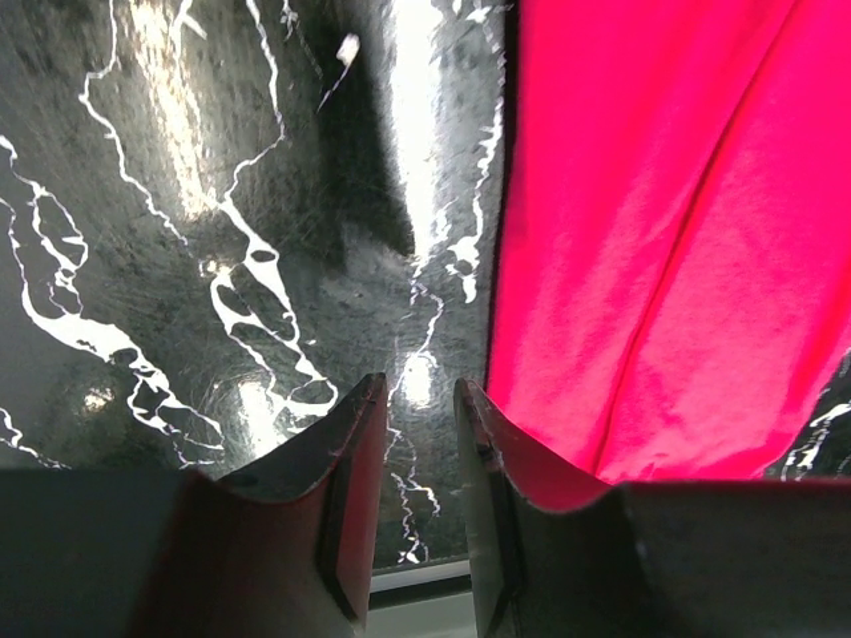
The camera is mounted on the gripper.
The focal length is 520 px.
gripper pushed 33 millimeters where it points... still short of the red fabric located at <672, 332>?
Yes

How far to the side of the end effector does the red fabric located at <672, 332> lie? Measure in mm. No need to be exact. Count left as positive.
-99

